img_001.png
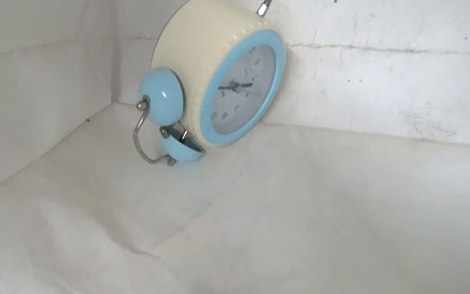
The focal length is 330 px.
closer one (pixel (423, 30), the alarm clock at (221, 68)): The alarm clock at (221, 68)
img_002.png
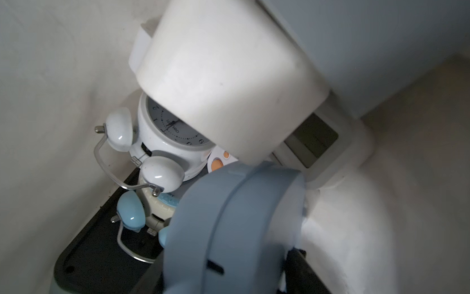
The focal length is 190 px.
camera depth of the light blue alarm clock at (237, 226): 6.6 cm
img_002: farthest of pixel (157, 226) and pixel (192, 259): Pixel (157, 226)
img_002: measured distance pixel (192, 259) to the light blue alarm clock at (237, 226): 1.9 cm
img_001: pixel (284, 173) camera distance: 23.2 cm
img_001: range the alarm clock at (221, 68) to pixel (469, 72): 15.7 cm
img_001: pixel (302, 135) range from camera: 25.8 cm
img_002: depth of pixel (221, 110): 6.7 cm
